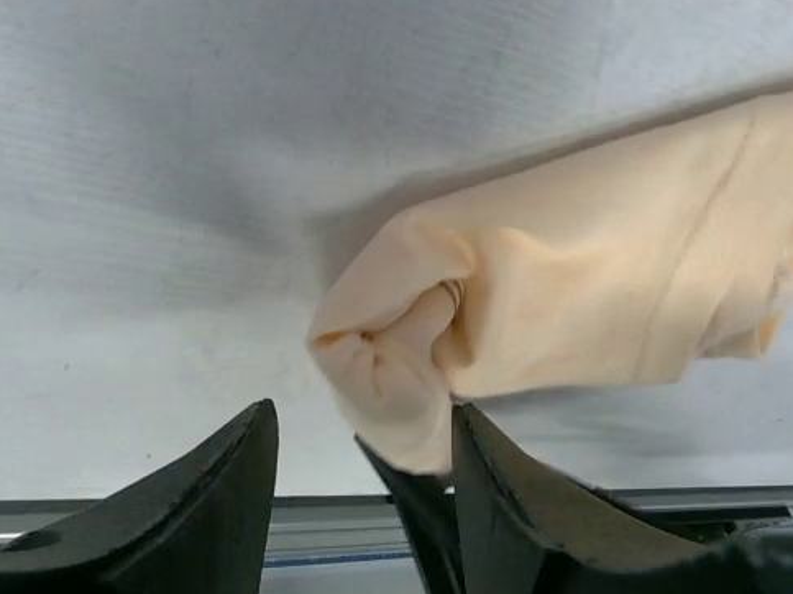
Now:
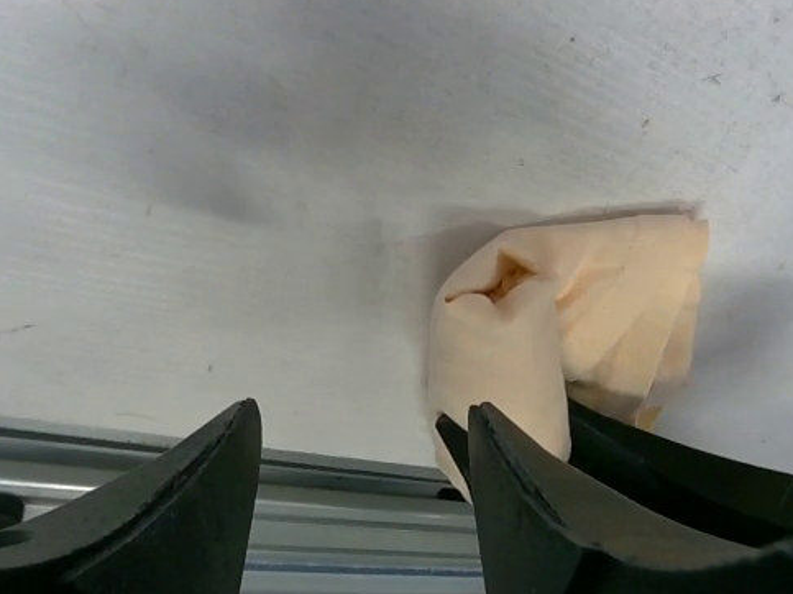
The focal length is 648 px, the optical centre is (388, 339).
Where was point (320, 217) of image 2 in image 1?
[229, 356]
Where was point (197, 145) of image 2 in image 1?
[103, 323]
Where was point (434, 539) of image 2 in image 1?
[380, 536]
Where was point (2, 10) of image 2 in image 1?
out of view
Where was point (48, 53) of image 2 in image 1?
out of view
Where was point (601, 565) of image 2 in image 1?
on the gripper
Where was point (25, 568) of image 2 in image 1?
on the gripper
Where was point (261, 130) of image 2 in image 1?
[160, 309]
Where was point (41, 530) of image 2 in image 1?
on the gripper
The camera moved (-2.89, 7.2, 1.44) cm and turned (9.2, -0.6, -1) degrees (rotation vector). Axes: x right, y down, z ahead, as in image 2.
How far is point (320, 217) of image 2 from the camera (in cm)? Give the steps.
Match in image 1: (229, 356)
Lens distortion: small
Corrected for the turn = (229, 356) rotated by (-9.2, 0.6, 1) degrees = (232, 459)
Disparity in y = 459 - 217 = 242 px
Pixels from centre = 459 - 339 = 120 px
Depth = (focal length · move down - pixels from centre · move ahead) / disparity = (648 · 7.2 - 120 · 1.44) / 242 = (4665.6 - 172.8) / 242 = 4492.8 / 242 = 18.6 cm
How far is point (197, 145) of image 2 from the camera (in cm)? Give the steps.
Match in image 1: (103, 323)
Lens distortion: small
Corrected for the turn = (103, 323) rotated by (-9.2, 0.6, 1) degrees = (108, 422)
Disparity in y = 422 - 145 = 277 px
Pixels from centre = 422 - 339 = 83 px
Depth = (focal length · move down - pixels from centre · move ahead) / disparity = (648 · 7.2 - 83 · 1.44) / 277 = (4665.6 - 119.52) / 277 = 4546.08 / 277 = 16.4 cm
